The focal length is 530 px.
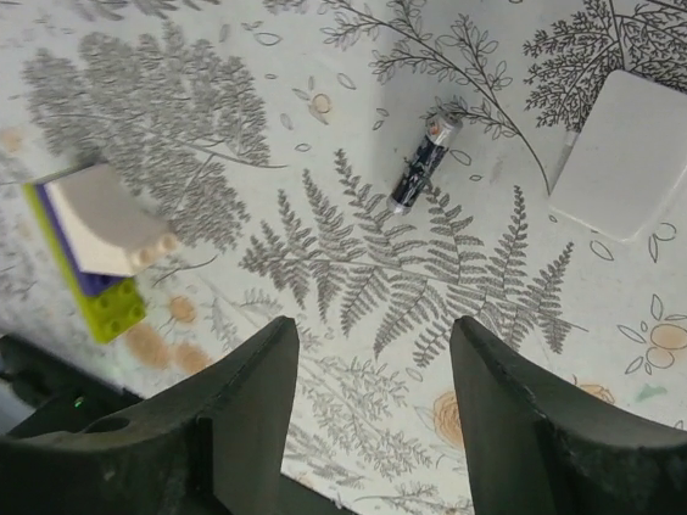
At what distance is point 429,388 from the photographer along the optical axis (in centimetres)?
24.8

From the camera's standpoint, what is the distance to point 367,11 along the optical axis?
7.21 inches

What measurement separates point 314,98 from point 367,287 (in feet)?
0.28

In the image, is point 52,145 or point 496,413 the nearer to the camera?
point 496,413

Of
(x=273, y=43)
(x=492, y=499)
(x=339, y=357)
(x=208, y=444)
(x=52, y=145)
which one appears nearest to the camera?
(x=208, y=444)

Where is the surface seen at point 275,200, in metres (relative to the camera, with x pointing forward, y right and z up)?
(0.241, -0.030, 0.026)

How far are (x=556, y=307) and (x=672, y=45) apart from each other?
9.7 cm

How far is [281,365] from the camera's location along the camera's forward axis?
0.13 metres

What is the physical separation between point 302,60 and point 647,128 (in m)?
0.12

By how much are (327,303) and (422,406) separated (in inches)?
2.69

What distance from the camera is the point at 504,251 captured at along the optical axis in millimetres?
198

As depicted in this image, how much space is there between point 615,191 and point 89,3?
23.3 centimetres

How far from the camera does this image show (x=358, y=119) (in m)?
0.20

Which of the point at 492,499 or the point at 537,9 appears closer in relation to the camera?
the point at 492,499

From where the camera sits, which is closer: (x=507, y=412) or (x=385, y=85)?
(x=507, y=412)

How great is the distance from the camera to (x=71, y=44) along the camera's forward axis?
258mm

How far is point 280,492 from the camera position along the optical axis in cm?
35.2

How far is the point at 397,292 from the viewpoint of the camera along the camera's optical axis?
232 mm

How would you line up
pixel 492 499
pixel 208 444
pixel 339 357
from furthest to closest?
1. pixel 339 357
2. pixel 492 499
3. pixel 208 444

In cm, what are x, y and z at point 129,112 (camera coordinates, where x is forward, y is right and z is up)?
(26.0, -10.2, 7.0)

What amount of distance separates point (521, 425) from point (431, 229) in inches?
5.44

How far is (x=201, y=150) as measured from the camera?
24.9 cm

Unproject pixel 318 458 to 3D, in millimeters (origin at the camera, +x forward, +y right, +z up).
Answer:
(314, -15, -120)
